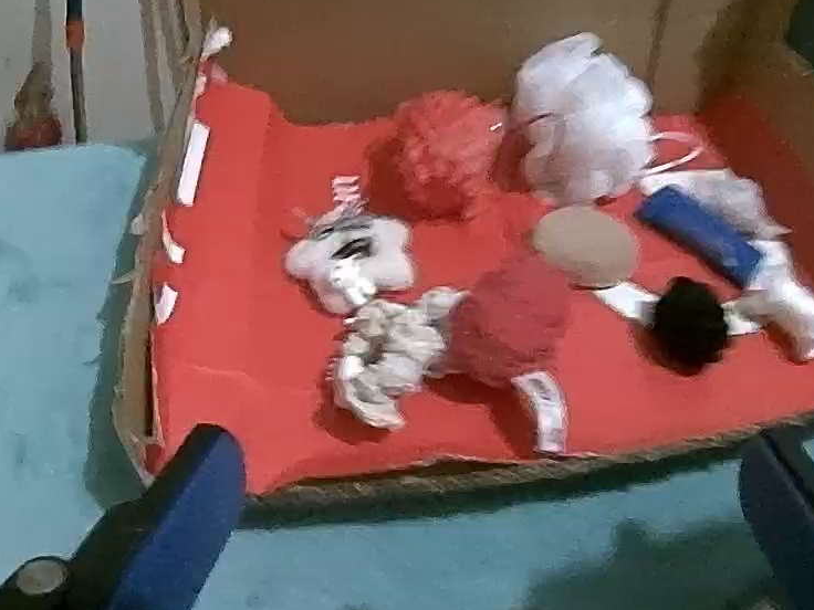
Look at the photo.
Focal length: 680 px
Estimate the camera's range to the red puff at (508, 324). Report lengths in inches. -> 10.4 inches
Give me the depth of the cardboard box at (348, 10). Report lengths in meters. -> 0.365 meters
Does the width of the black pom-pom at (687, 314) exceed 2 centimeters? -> yes
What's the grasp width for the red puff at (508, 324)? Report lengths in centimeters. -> 4.1 centimeters
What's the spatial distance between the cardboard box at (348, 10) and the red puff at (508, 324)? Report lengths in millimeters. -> 211 millimeters
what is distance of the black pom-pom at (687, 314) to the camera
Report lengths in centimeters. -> 29.1 centimeters
